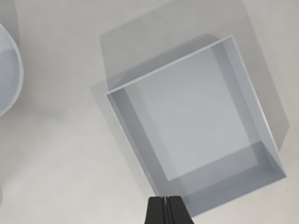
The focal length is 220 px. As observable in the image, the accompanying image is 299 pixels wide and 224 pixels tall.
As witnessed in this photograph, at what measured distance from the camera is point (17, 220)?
1.100ft

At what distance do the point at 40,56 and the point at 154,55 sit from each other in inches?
6.08

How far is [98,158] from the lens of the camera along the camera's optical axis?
324 millimetres

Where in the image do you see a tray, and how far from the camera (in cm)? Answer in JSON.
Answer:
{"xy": [199, 130], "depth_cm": 31.7}

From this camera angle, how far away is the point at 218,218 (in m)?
0.339

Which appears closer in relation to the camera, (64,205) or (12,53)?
(12,53)

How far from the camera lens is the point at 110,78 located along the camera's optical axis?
12.11 inches

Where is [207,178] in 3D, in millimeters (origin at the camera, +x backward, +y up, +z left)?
(-327, -97, -85)

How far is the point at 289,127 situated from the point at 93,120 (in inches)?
11.04

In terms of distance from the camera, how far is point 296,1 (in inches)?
11.69

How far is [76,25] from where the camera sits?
0.297 meters

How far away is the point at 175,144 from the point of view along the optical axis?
319 millimetres

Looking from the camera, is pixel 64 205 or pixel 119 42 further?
pixel 64 205

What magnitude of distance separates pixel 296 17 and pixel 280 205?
10.68 inches

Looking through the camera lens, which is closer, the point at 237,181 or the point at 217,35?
the point at 217,35

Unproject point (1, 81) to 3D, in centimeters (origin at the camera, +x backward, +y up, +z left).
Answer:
(-30.2, 4.1, 20.1)

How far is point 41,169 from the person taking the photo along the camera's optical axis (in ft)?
1.065

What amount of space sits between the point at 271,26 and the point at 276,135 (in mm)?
153
